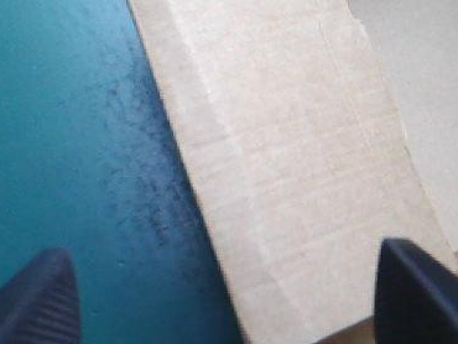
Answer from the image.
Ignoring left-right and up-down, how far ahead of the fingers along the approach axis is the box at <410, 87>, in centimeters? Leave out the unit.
21.7

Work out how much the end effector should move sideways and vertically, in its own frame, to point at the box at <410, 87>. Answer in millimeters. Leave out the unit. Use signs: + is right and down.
+104, +25

